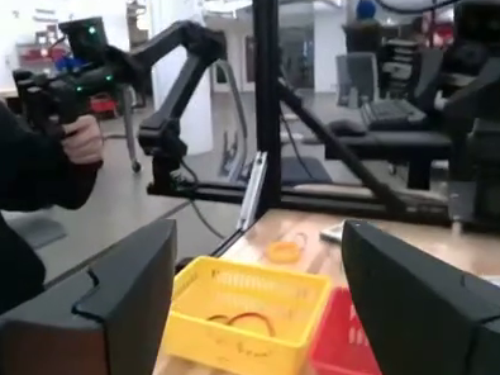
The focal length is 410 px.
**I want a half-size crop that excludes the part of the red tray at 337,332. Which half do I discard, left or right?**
right

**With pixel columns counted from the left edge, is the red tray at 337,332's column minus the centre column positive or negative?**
positive

